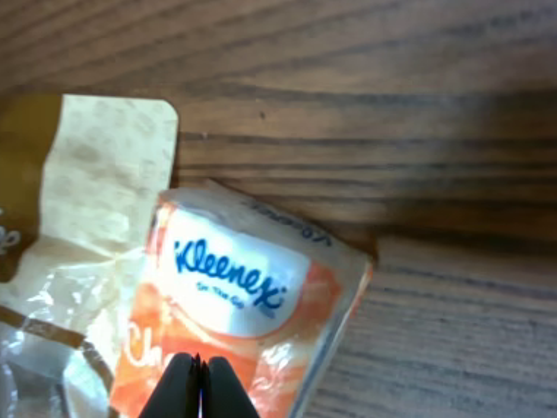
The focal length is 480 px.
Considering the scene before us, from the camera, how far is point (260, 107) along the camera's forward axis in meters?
0.127

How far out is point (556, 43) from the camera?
0.100 metres

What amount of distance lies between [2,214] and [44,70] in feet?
0.172

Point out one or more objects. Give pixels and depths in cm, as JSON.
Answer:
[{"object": "orange Kleenex tissue pack", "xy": [239, 295], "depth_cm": 10.7}]

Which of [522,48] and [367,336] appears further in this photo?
[367,336]

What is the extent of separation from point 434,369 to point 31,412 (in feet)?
0.442

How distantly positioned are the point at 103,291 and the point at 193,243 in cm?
4.9

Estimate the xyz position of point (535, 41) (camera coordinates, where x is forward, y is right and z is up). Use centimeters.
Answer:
(10.1, 5.0, 3.3)

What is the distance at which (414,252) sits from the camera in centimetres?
12.0

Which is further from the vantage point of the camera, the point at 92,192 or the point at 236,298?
the point at 92,192

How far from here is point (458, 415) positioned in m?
0.124

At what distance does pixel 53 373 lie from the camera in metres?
0.155

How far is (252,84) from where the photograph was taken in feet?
0.414

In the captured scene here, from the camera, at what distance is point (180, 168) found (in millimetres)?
141

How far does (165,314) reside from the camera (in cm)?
11.7

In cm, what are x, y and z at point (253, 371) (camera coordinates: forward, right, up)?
(11.0, -0.6, -3.8)

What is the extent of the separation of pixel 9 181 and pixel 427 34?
0.135m
